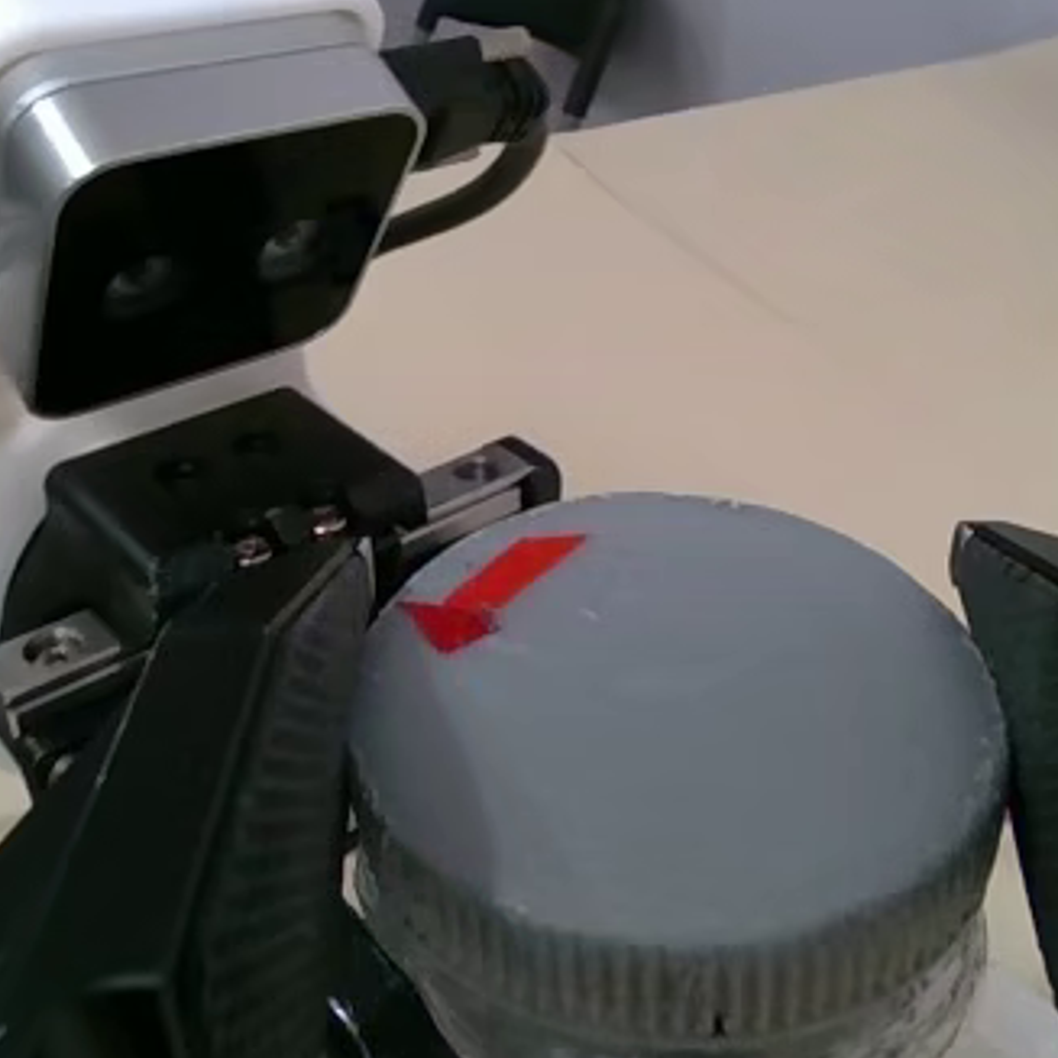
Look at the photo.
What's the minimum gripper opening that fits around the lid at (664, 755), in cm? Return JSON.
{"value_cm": 4.4}
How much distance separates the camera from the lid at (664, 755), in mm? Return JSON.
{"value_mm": 87}
